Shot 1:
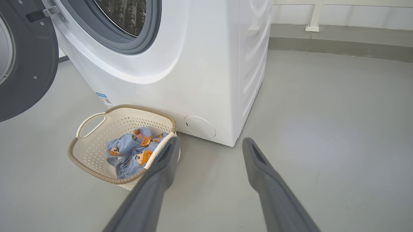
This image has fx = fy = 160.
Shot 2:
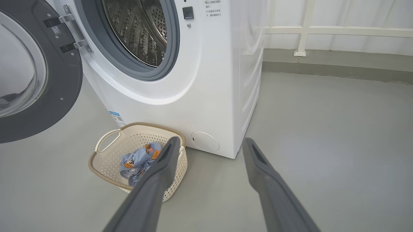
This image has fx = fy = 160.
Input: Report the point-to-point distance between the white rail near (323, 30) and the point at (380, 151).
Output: approx. 780 mm
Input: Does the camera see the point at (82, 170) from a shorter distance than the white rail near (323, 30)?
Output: yep
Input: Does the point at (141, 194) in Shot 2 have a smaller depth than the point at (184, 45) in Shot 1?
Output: yep
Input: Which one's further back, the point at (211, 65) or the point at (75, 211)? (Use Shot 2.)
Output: the point at (75, 211)
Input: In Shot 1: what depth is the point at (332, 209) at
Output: approx. 373 mm
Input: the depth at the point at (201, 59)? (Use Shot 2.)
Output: approx. 363 mm
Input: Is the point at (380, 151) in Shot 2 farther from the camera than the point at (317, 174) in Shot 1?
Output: yep
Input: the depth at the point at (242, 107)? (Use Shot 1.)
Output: approx. 484 mm
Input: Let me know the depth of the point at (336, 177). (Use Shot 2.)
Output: approx. 496 mm
